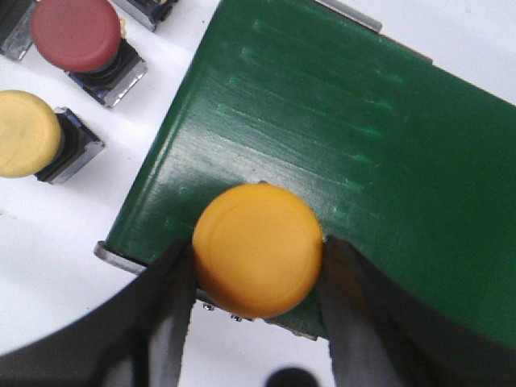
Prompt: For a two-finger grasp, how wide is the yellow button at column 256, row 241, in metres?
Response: 0.040 m.

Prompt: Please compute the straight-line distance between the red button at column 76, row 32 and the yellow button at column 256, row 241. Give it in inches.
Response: 5.0 in.

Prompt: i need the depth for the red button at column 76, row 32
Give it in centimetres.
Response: 17.6 cm.

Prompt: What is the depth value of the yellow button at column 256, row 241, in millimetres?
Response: 121 mm.

